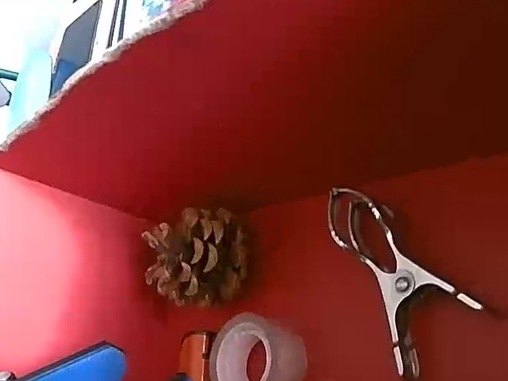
What width must the gripper clear to close on the pine cone? Use metres. No need to be exact.
0.04

Range to the pine cone? Use metres. No need to be exact.
0.25

